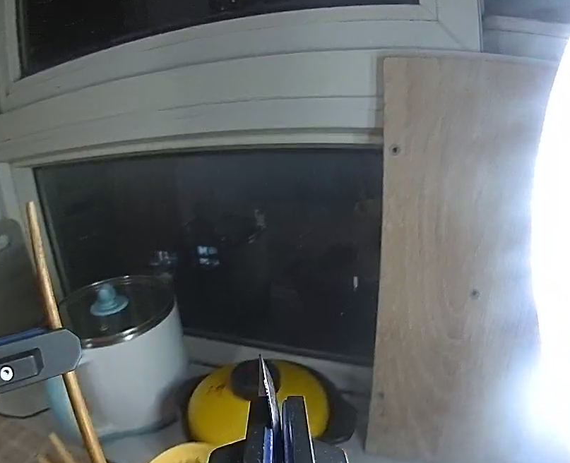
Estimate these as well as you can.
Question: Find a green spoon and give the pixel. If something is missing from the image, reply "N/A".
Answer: N/A

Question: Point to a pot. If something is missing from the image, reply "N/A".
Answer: column 215, row 403

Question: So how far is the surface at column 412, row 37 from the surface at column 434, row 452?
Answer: 41.8 cm

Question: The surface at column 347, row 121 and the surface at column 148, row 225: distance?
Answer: 34.9 cm

